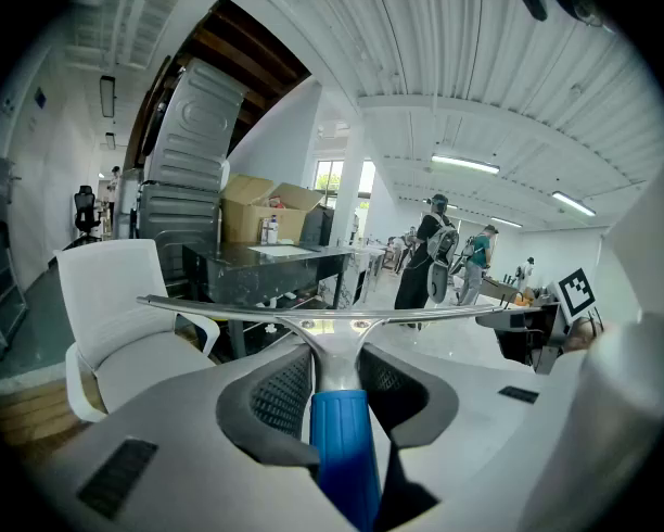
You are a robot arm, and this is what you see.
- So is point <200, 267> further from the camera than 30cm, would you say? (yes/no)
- Yes.
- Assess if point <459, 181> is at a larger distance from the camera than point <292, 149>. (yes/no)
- Yes.
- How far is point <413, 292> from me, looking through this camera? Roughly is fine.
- Somewhere near 183cm.
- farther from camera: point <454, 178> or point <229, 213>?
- Point <454, 178> sits farther back.
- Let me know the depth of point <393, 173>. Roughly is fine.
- Depth: 401cm.
